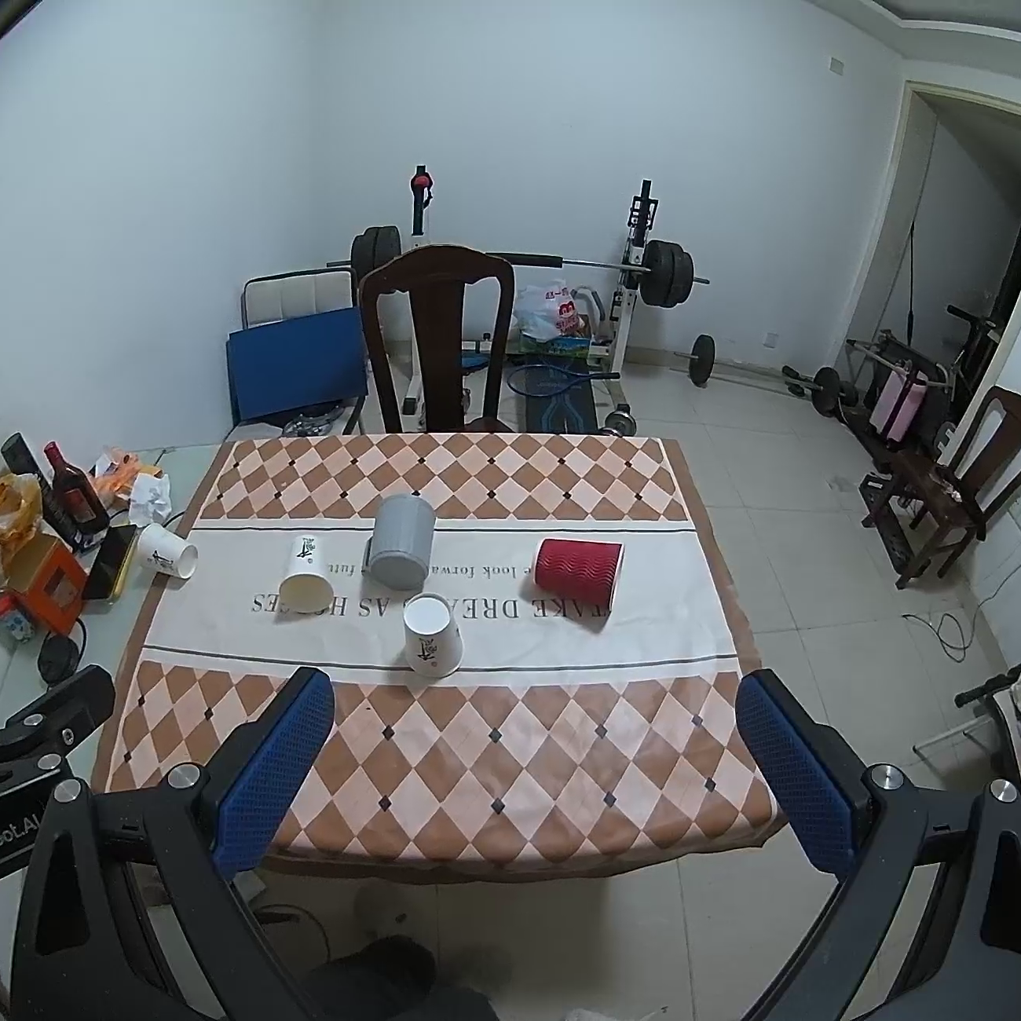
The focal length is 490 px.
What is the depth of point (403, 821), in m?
0.427
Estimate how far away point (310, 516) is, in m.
0.703
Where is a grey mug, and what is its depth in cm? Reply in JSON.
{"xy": [400, 540], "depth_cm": 59.2}
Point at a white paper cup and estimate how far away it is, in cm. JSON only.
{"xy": [306, 570], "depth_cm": 55.6}
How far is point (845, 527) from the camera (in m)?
1.875
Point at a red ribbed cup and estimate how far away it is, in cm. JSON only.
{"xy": [581, 570], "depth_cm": 59.6}
